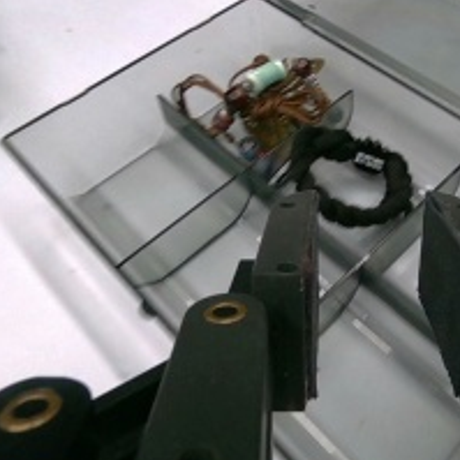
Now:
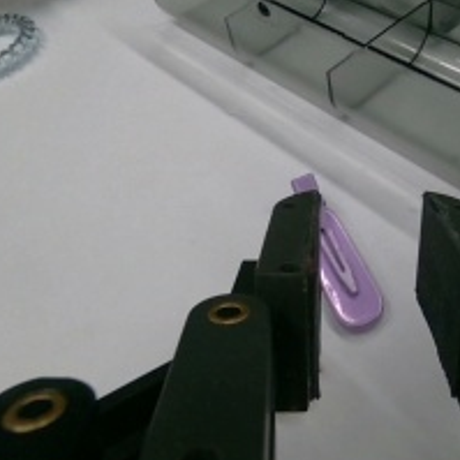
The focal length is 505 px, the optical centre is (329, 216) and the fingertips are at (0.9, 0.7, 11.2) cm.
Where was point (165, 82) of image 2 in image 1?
[49, 307]
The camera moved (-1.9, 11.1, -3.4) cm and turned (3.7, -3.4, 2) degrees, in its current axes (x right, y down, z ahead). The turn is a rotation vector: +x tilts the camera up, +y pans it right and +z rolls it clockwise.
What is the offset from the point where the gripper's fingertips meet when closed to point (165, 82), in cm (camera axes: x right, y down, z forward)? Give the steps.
In image 1: (49, 307)
Lens distortion: small
Corrected for the turn = (49, 307) rotated by (-3.7, 3.4, -2) degrees = (87, 347)
Shift in y = 347 - 82 = 265 px
Pixels from centre = 347 - 216 = 131 px
Depth = (focal length * move down - pixels from centre * move ahead) / shift = (505 * 11.1 - 131 * (-3.4)) / 265 = (5605.5 - (-445.4)) / 265 = 6050.9 / 265 = 22.8 cm
Right of the camera = (x - centre x) * depth / focal length = (165 - 329) * 22.8 / 505 = -7.4 cm
Down from the camera = (y - centre y) * depth / focal length = (82 - 216) * 22.8 / 505 = -6.0 cm
From the fingertips = (right, down, depth) - fingertips = (-7.4, -6.0, 22.8) - (0.9, 0.7, 11.2) = (-8.3, -6.7, 11.6) cm
Would closing now pinch that exact spot? no
